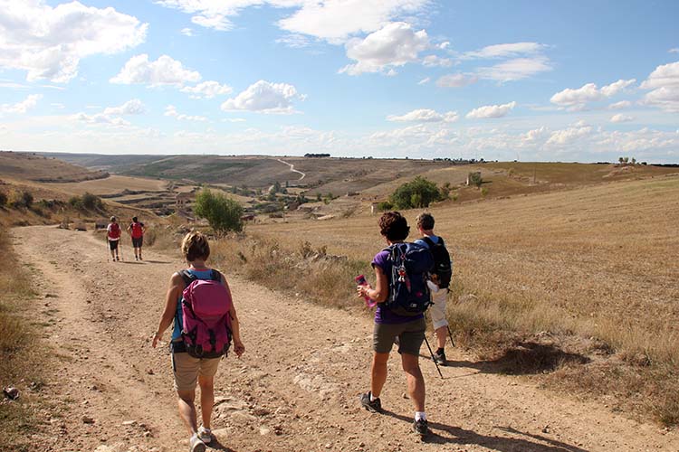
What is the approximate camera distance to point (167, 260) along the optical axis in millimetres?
18031

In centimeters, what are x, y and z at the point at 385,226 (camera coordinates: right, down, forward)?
(45, 0, 500)

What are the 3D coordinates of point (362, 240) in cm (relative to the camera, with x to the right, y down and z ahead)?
(143, 93, 3172)

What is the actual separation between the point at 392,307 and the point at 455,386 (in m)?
1.75

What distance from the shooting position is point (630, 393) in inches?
203

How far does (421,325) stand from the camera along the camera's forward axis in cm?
489

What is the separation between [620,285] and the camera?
1516cm

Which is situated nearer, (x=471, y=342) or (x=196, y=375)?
(x=196, y=375)

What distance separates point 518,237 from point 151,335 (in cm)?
2610

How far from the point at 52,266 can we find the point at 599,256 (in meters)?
21.0

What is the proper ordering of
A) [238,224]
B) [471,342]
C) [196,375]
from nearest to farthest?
1. [196,375]
2. [471,342]
3. [238,224]

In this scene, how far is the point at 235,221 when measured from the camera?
123 ft

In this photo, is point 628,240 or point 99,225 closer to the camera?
point 628,240

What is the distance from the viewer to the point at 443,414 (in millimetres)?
5129

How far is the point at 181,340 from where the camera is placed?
4.39 metres

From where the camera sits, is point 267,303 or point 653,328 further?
point 267,303

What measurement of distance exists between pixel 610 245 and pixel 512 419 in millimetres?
22618

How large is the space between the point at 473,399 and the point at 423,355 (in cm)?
158

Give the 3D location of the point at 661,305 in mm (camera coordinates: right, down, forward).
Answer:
(7927, 1951, 12594)

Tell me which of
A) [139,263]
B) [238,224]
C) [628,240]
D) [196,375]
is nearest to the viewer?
[196,375]

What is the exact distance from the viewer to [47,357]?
675 cm

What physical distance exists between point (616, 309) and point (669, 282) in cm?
559

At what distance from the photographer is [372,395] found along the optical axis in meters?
5.28
